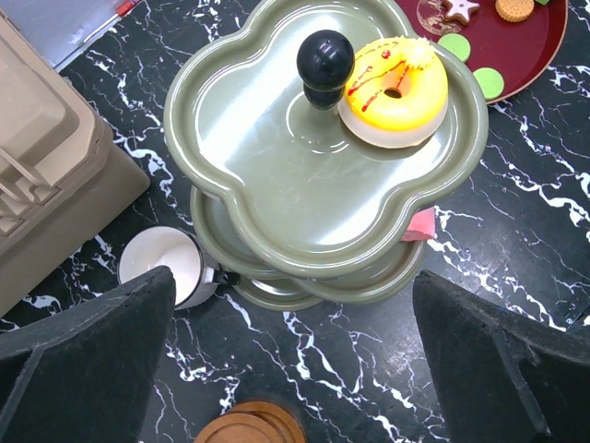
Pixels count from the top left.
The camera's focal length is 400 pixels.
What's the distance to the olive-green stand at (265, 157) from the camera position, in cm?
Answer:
The olive-green stand at (265, 157) sits about 25.8 centimeters away.
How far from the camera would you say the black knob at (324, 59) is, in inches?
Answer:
About 7.4 inches from the camera.
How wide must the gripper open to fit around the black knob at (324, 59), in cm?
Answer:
2.7 centimeters, roughly.
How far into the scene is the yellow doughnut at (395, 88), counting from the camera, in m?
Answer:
Around 0.242 meters.
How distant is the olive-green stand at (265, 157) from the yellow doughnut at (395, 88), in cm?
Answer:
It's about 9.0 centimeters.
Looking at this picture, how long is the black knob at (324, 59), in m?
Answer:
around 0.043 meters
